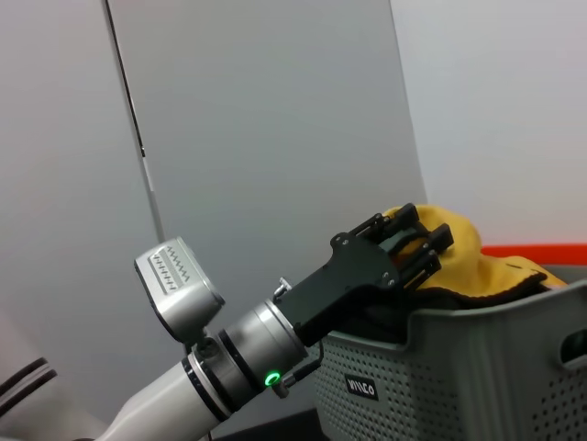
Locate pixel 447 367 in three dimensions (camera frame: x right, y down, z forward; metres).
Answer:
(0.120, 0.118, 0.454)

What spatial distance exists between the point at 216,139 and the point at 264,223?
0.134 m

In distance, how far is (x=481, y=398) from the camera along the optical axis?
1.437ft

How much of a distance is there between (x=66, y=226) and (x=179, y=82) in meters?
0.241

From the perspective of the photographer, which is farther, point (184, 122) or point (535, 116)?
point (184, 122)

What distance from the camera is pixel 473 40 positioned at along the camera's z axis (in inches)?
27.92

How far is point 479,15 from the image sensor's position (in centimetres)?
69.3

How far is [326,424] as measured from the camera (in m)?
0.667

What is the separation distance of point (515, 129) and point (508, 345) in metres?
0.338

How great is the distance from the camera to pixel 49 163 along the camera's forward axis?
0.717 meters

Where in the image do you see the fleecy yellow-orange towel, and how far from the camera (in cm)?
[459,243], 52.6 cm

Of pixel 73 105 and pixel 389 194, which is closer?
pixel 73 105

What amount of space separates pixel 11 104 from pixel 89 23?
0.143m

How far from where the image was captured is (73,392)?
0.725 meters

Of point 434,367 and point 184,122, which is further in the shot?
point 184,122

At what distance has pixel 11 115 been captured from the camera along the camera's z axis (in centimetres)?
70.7

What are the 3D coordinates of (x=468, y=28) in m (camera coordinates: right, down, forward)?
(0.215, -0.249, 0.715)

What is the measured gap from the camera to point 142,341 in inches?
29.25
